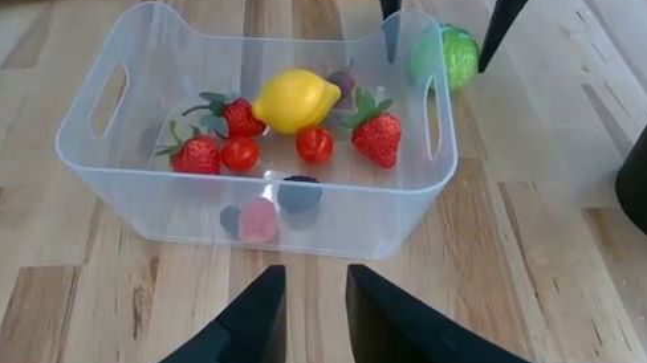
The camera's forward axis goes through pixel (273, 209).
Determine the 3D coordinates of the tupperware in the camera frame, defined as x right, y down, z forward, and express them in mm. (-12, 7, 239)
Report the vector from the camera to the lemon as three numbers in mm, with axes x right, y down, z forward. (9, -70, 276)
